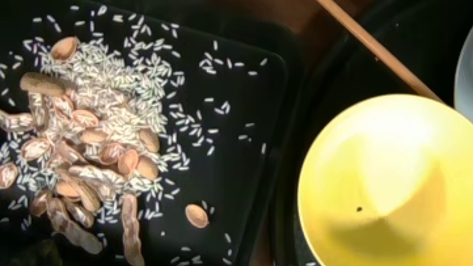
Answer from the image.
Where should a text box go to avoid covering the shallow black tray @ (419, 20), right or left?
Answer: left
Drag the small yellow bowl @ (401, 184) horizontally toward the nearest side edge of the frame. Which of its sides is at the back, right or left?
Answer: left
